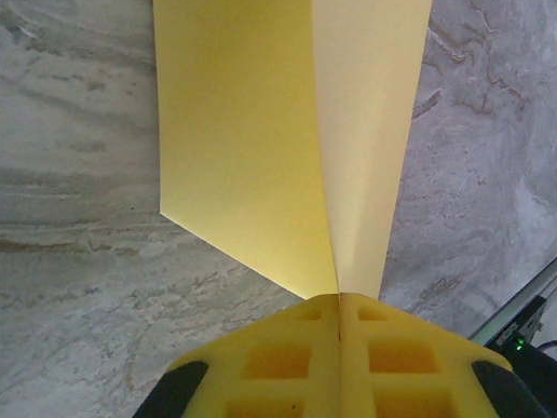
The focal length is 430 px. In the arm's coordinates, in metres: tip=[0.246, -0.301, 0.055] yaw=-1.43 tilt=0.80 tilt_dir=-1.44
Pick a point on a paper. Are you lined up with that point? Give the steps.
Paper: at (260, 61)
Spot straight below the gripper: (231, 238)
Error right in the image ≈ 0.000 m
Error up in the image ≈ 0.054 m
Image right, in the arm's axes = (cos(yaw), sin(yaw)) = (cos(-1.43), sin(-1.43)) = (0.140, -0.990)
Image up, in the arm's axes = (-sin(yaw), cos(yaw)) = (0.990, 0.140)
Move = error right × image right + error up × image up = 0.000 × (0.140, -0.990) + 0.054 × (0.990, 0.140) = (0.053, 0.008) m
New position = tip + move = (0.246, -0.301) + (0.053, 0.008) = (0.299, -0.293) m
Length of the move = √(0.053² + 0.008²) = 0.054 m
Lined up (within 0.02 m)? 0.054 ≥ 0.02, so no
